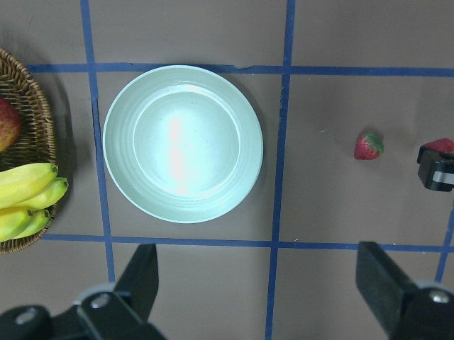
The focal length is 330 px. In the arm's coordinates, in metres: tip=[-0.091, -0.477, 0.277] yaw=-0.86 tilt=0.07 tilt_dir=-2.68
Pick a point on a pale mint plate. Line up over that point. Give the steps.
Pale mint plate: pixel (183, 141)
Going straight down, the gripper lands at: (250, 142)
Gap right in the picture ≈ -0.084 m
Gap up in the picture ≈ 0.001 m
Picture right, in the arm's axes = (cos(yaw), sin(yaw)) = (cos(-0.86), sin(-0.86)) = (0.652, -0.758)
Picture up, in the arm's axes = (-sin(yaw), cos(yaw)) = (0.758, 0.652)
Move = gap right * picture right + gap up * picture up = -0.084 * (0.652, -0.758) + 0.001 * (0.758, 0.652) = (-0.054, 0.064) m
Goal = tip + move = (-0.091, -0.477) + (-0.054, 0.064) = (-0.145, -0.413) m
Length of the move = sqrt((-0.054)^2 + 0.064^2) = 0.084 m
Lined up to begin with (within 0.02 m)? 0.084 >= 0.02, so no
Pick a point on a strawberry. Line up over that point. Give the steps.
Strawberry: pixel (369, 146)
Going straight down, the gripper lands at: (250, 142)
Gap right in the picture ≈ 0.141 m
Gap up in the picture ≈ -0.004 m
Picture right, in the arm's axes = (cos(yaw), sin(yaw)) = (cos(-0.86), sin(-0.86)) = (0.652, -0.758)
Picture up, in the arm's axes = (-sin(yaw), cos(yaw)) = (0.758, 0.652)
Move = gap right * picture right + gap up * picture up = 0.141 * (0.652, -0.758) + (-0.004) * (0.758, 0.652) = (0.089, -0.109) m
Goal = tip + move = (-0.091, -0.477) + (0.089, -0.109) = (-0.002, -0.586) m
Length of the move = sqrt(0.089^2 + (-0.109)^2) = 0.141 m
Lined up to begin with (within 0.02 m)? 0.141 >= 0.02, so no
